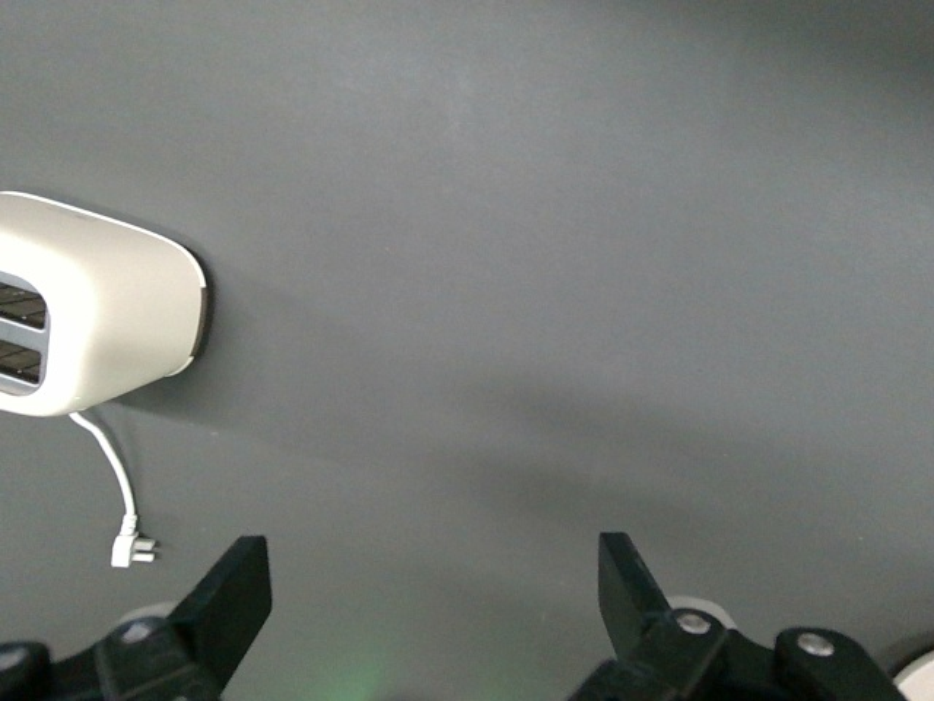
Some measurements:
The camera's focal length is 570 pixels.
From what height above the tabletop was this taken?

517 millimeters

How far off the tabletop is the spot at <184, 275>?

38 millimeters

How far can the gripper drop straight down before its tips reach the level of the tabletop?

373 millimeters

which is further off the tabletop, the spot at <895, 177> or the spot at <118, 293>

The spot at <118, 293>

